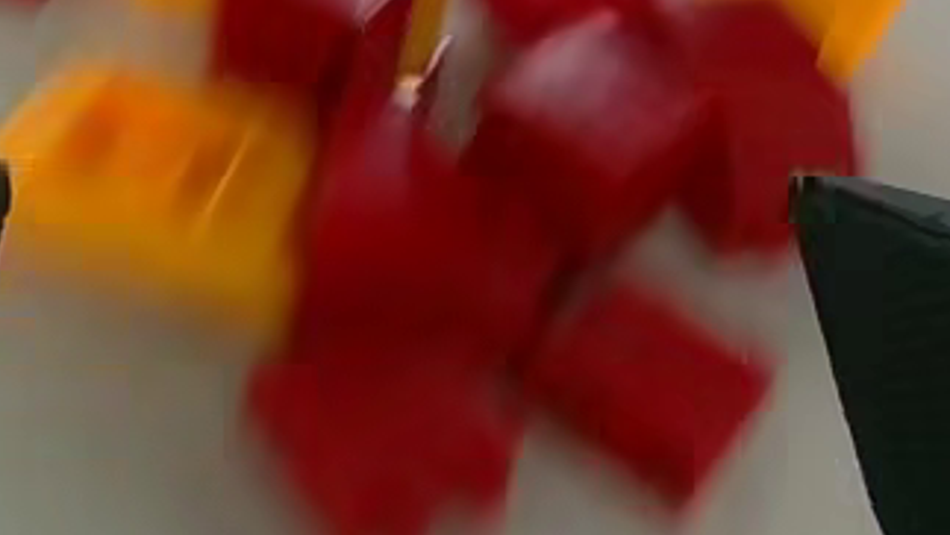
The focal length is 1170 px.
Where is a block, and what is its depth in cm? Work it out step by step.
Position in the image: (627, 371)
Opposite edges: (562, 320), (732, 445)
Size in the image = √((732 − 562)² + (445 − 320)²) = 211 px
Actual size ≈ 3.1 cm
Depth = focal length × actual size / size in the image = 1170 × 3.1 / 211 = 17.2 cm
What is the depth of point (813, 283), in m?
0.100
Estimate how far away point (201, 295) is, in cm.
18.4
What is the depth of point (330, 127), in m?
0.197
